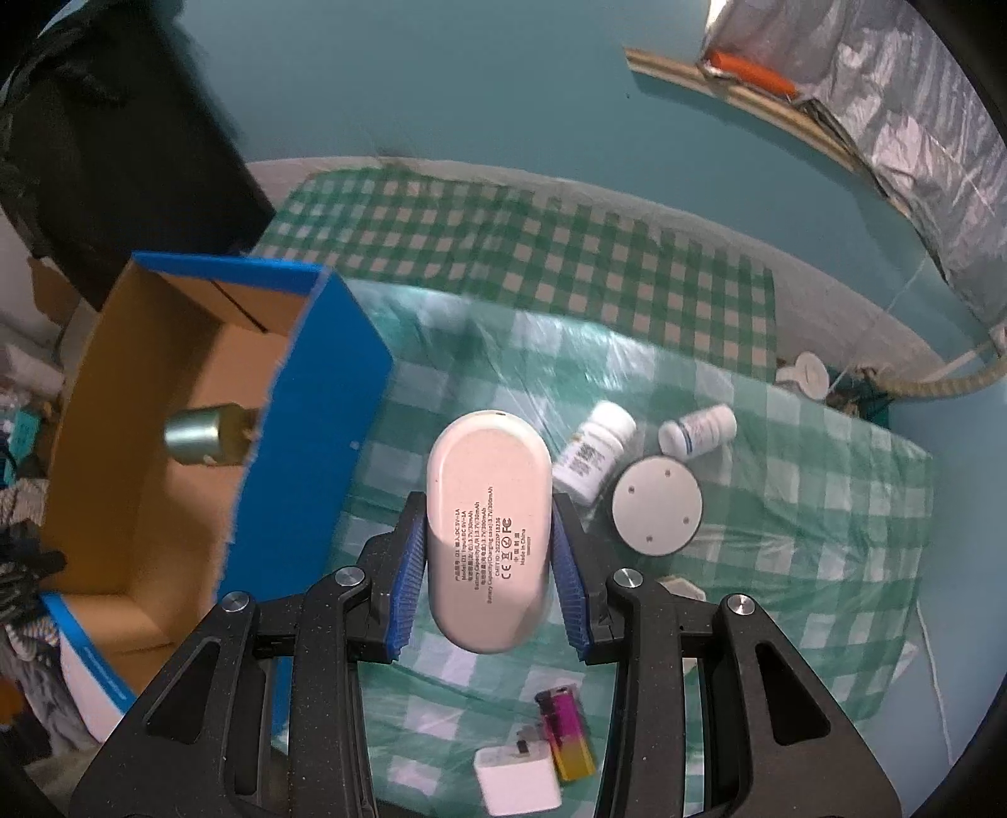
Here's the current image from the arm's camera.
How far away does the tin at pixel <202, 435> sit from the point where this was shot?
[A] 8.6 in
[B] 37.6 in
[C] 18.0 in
[A]
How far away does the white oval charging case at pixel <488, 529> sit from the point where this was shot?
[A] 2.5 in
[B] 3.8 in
[B]
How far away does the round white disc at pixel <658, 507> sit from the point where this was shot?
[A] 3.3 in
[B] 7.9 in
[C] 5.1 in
[B]
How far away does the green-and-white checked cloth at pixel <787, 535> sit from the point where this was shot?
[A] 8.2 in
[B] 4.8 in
[A]
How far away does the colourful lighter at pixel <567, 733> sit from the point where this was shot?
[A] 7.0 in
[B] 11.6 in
[A]
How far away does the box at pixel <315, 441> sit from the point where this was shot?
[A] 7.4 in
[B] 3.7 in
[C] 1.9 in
[A]
